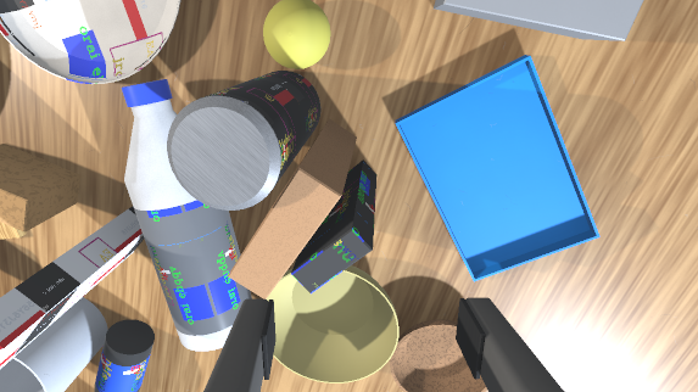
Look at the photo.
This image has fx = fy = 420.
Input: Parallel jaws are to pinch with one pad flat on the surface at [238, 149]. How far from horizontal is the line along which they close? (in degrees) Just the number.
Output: 90
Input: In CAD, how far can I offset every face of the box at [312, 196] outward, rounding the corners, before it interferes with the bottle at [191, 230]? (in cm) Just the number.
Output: 3
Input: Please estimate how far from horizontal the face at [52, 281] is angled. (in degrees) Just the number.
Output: 90
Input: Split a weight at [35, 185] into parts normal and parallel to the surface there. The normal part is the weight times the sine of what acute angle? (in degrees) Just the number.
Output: 0
